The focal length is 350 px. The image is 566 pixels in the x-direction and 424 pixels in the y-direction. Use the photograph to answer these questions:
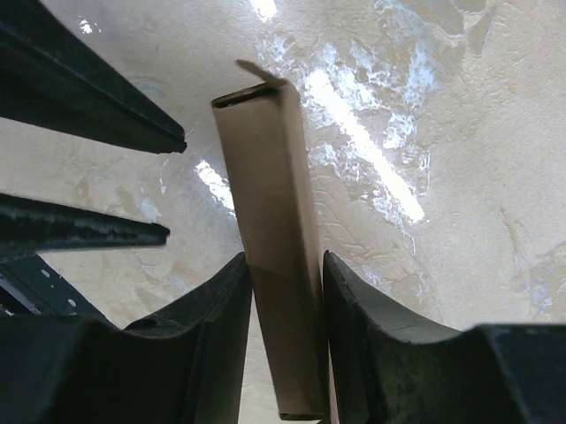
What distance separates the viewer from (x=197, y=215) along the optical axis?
8.05 inches

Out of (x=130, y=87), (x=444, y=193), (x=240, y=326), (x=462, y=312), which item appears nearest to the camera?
(x=130, y=87)

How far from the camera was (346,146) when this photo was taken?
19.5 centimetres

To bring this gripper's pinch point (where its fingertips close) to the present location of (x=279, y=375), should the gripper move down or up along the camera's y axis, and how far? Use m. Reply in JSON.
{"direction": "down", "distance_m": 0.045}

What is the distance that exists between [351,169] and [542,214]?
0.121 metres

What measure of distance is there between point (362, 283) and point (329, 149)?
108 mm

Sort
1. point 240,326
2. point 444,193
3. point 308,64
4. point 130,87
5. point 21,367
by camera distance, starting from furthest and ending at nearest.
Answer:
point 444,193 > point 308,64 > point 240,326 > point 130,87 > point 21,367

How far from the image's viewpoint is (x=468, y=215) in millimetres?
207

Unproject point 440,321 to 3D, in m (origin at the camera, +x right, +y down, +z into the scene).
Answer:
(0.099, 0.068, 0.227)

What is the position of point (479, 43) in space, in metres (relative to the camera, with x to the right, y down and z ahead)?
(0.100, -0.092, 0.182)

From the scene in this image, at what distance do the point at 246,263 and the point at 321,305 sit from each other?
3.4 cm

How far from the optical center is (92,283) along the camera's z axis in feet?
0.707

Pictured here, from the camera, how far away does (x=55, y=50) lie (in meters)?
0.061

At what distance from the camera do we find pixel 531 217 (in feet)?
0.684

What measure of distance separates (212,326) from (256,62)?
15.2cm

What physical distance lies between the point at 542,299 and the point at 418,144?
13.5 centimetres

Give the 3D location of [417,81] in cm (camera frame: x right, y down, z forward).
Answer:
(6.9, -7.3, 18.6)

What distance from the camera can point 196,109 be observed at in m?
0.188

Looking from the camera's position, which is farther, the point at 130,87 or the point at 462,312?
the point at 462,312

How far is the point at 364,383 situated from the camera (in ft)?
0.216

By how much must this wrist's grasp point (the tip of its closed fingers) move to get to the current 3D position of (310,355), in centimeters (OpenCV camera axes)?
(0.9, 3.5, -1.7)

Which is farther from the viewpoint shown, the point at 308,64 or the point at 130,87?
the point at 308,64

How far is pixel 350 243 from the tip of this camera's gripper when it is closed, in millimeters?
72

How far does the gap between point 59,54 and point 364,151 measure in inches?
6.24

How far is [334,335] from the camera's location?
0.359ft

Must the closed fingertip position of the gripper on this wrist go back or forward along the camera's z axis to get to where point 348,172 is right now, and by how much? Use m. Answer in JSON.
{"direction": "forward", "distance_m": 0.050}
